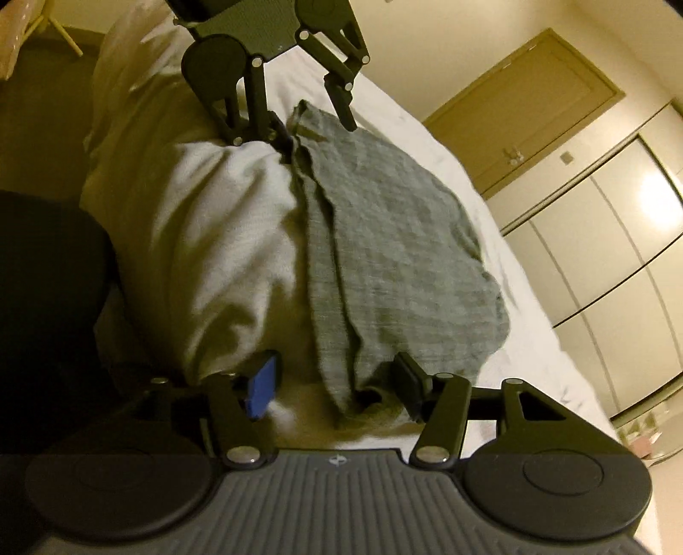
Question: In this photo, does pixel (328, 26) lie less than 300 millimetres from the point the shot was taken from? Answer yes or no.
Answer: yes

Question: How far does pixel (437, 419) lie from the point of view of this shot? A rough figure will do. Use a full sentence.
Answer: Pixel (437, 419) is at a depth of 69 millimetres.

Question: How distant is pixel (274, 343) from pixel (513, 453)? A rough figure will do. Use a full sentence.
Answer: Between pixel (513, 453) and pixel (274, 343), the distance is 105 millimetres.

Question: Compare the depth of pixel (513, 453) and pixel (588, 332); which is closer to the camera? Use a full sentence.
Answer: Checking pixel (513, 453) against pixel (588, 332), the one with less depth is pixel (513, 453).

